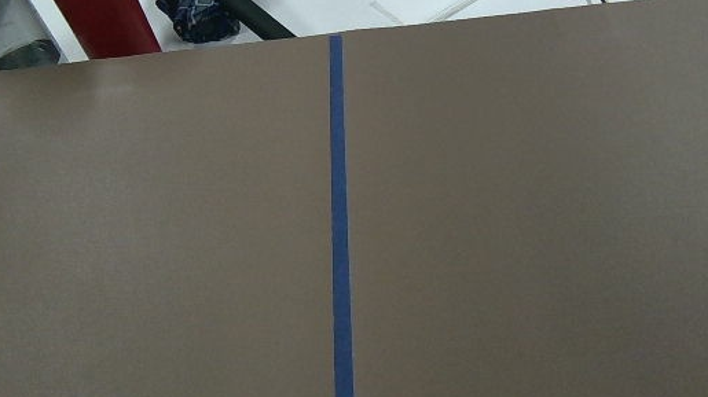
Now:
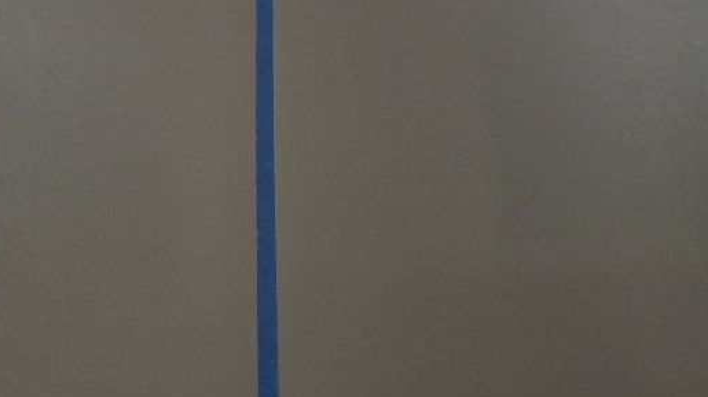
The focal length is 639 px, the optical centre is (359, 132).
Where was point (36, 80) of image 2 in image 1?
[130, 272]
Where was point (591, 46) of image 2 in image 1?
[662, 211]
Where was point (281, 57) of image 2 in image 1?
[354, 238]
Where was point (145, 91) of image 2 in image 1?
[228, 277]
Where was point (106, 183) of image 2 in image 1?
[188, 369]
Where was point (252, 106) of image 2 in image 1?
[328, 287]
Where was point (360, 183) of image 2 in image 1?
[439, 362]
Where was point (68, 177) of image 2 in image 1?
[153, 365]
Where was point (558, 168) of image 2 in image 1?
[647, 338]
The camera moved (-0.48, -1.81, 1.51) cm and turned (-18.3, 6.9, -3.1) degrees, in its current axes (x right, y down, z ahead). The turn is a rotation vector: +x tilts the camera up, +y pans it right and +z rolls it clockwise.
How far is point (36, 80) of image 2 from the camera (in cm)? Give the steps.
In image 1: (130, 272)
Lens distortion: small
Corrected for the turn = (130, 272) rotated by (18.3, -6.9, 3.1) degrees = (41, 52)
Parallax in y = 52 - 80 = -28 px
Pixels from centre = 52 - 132 = -80 px
Depth = (focal length * move down - pixels from centre * move ahead) / parallax = (639 * (-1.81) - (-80) * 1.51) / (-28) = (-1156.59 - (-120.8)) / (-28) = -1035.79 / (-28) = 37.0 cm
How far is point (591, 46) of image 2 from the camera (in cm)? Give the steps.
In image 1: (662, 211)
Lens distortion: small
Corrected for the turn = (662, 211) rotated by (18.3, -6.9, 3.1) degrees = (575, 20)
Parallax in y = 20 - 46 = -26 px
Pixels from centre = 20 - 132 = -112 px
Depth = (focal length * move down - pixels from centre * move ahead) / parallax = (639 * (-1.81) - (-112) * 1.51) / (-26) = (-1156.59 - (-169.12)) / (-26) = -987.47 / (-26) = 38.0 cm
